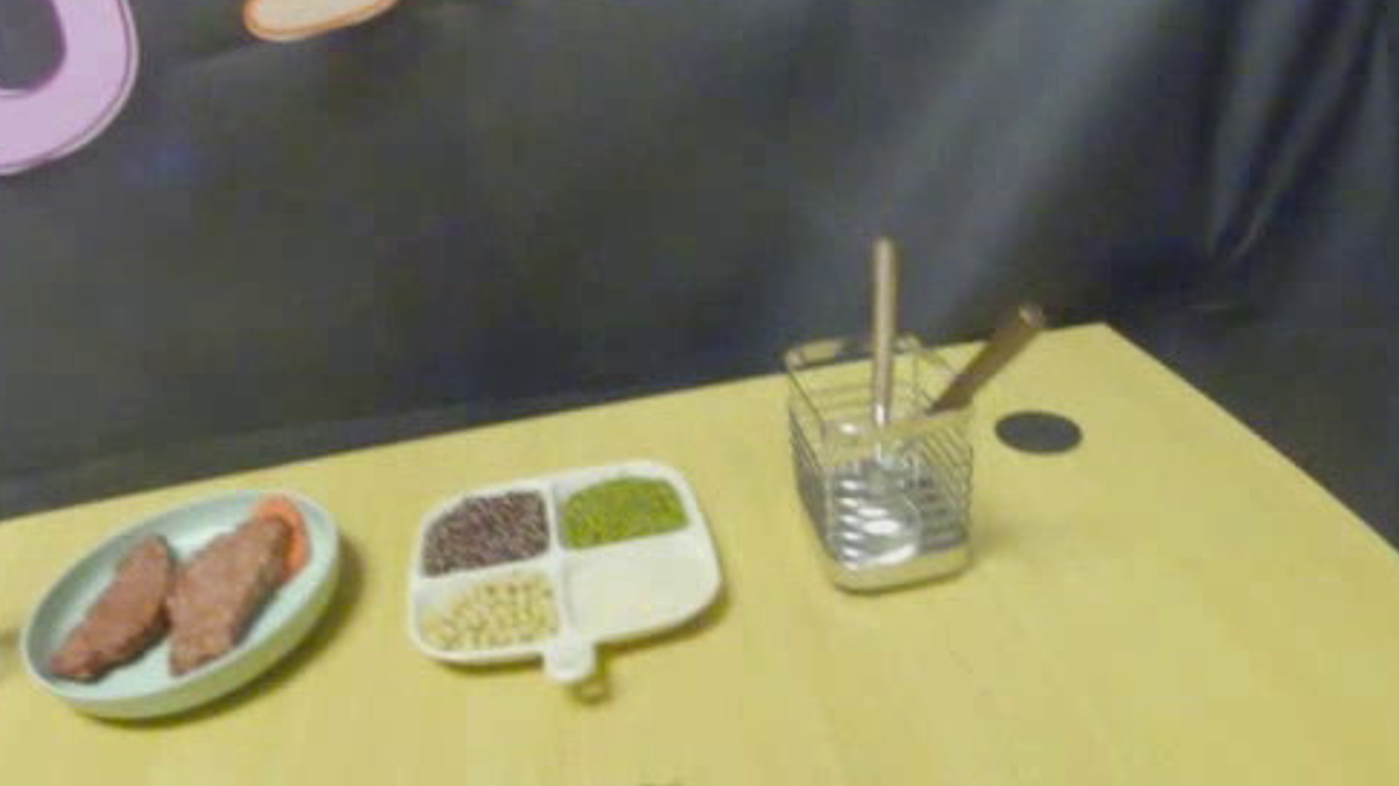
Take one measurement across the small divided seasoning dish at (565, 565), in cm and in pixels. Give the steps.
Actual size ~ 16.9 cm
Edges: (408, 602), (715, 553)
Size in the image = sqrt((715 - 408)**2 + (602 - 553)**2) = 311 px
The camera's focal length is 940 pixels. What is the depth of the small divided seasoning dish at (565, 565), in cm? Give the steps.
Distance from the camera = focal length * actual size / size in the image = 940 * 16.9 / 311 = 51.1 cm
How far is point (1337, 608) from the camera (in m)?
0.362
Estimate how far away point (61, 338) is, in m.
0.761
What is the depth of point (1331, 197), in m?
0.587
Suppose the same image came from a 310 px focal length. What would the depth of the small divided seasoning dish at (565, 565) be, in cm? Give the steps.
Distance from the camera = focal length * actual size / size in the image = 310 * 16.9 / 311 = 16.8 cm
